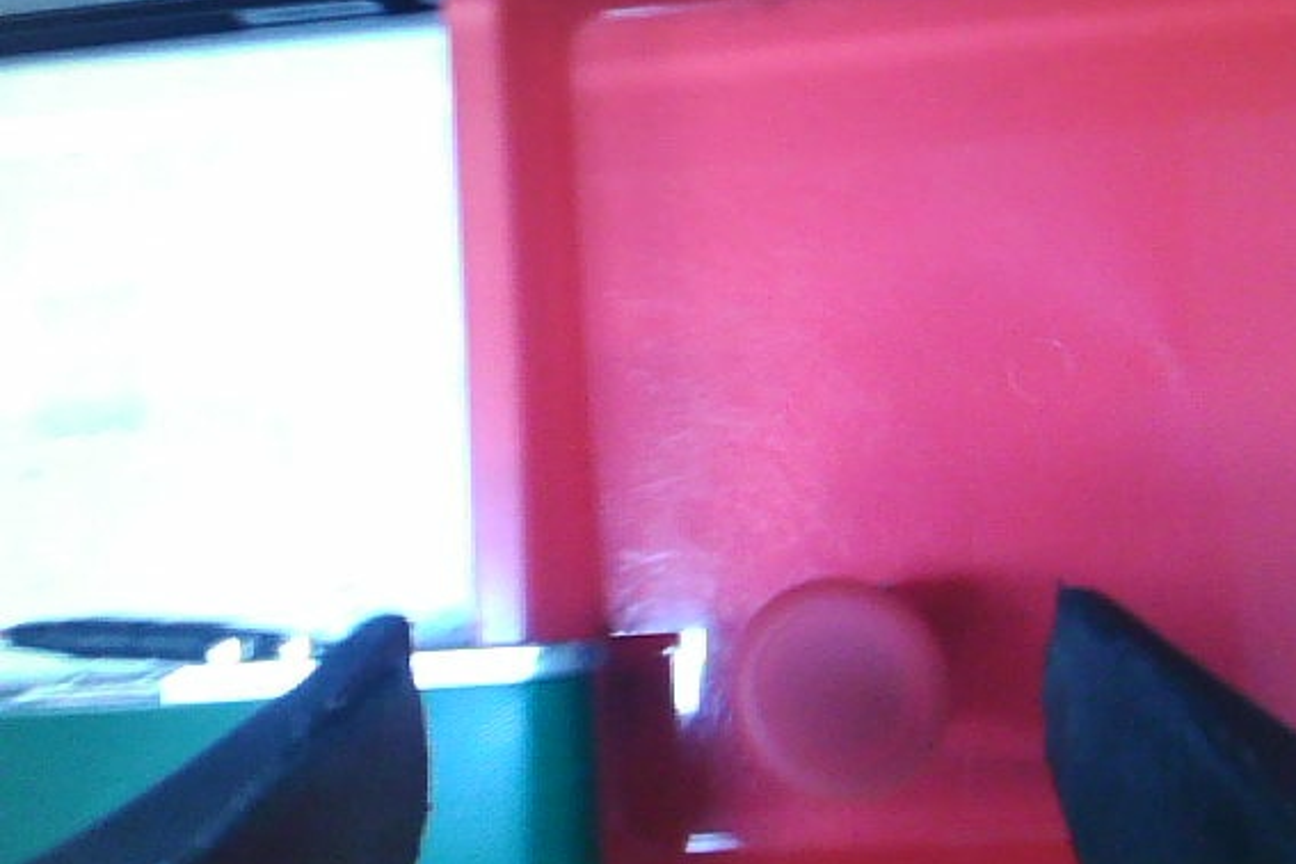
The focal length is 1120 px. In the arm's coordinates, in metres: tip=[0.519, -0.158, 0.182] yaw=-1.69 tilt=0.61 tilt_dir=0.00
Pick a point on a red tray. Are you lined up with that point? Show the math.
Red tray: at (963, 238)
Spot straight below the gripper: (790, 680)
Error right in the image ≈ 0.043 m
Error up in the image ≈ 0.105 m
Image right, in the arm's axes = (cos(yaw), sin(yaw)) = (cos(-1.69), sin(-1.69)) = (-0.119, -0.993)
Image up, in the arm's axes = (-sin(yaw), cos(yaw)) = (0.993, -0.119)
Move = error right × image right + error up × image up = 0.043 × (-0.119, -0.993) + 0.105 × (0.993, -0.119) = (0.099, -0.055) m
Goal = tip + move = (0.519, -0.158) + (0.099, -0.055) = (0.618, -0.213) m
Length of the move = √(0.099² + (-0.055)²) = 0.113 m
Lined up (within 0.02 m)? 0.113 ≥ 0.02, so no
